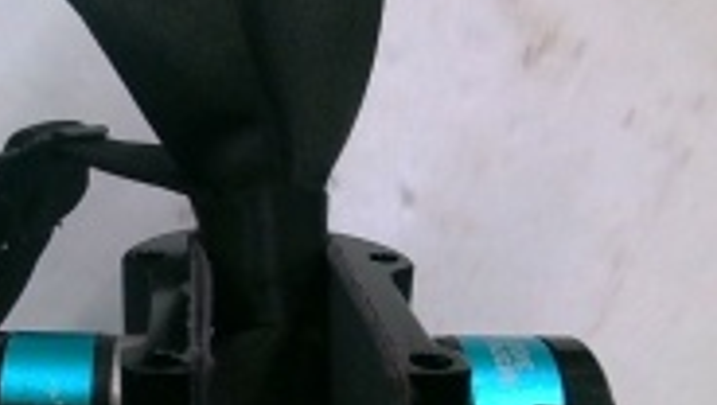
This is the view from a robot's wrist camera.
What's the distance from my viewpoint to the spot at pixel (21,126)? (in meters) 0.154 m.
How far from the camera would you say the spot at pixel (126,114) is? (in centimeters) 15.9 cm.
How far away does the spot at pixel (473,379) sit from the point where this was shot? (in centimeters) 8.3 cm.
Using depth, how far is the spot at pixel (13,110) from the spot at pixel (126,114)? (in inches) 0.9 in.
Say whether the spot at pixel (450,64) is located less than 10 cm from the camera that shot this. No.
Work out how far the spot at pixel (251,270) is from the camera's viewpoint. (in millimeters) 80 mm.
